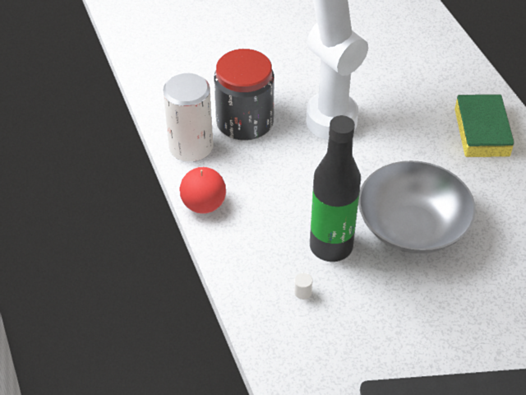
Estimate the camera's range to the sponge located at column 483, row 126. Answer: 4.7 ft
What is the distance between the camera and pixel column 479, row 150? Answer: 4.7 ft
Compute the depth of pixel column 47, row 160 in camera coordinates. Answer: 8.9 ft
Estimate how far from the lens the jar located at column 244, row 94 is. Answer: 4.5 ft
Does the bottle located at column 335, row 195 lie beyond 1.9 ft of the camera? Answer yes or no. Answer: Yes
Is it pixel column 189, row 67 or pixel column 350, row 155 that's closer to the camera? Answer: Pixel column 350, row 155
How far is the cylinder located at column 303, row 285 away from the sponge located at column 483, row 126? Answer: 1.3 ft
